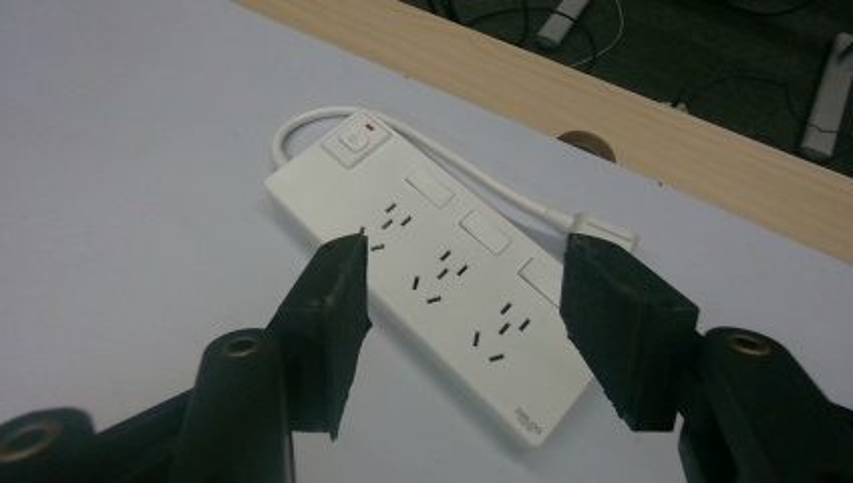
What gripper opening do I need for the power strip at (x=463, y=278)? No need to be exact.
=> 9 centimetres or so.
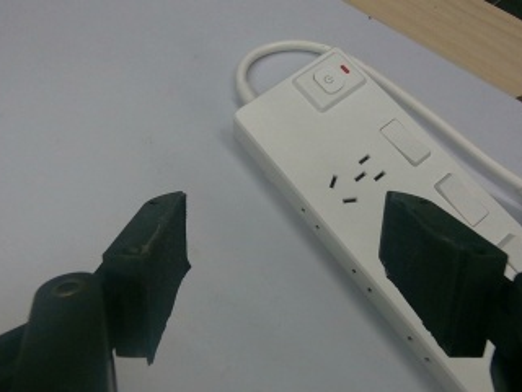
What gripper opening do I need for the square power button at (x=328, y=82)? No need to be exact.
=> 3 centimetres or so.
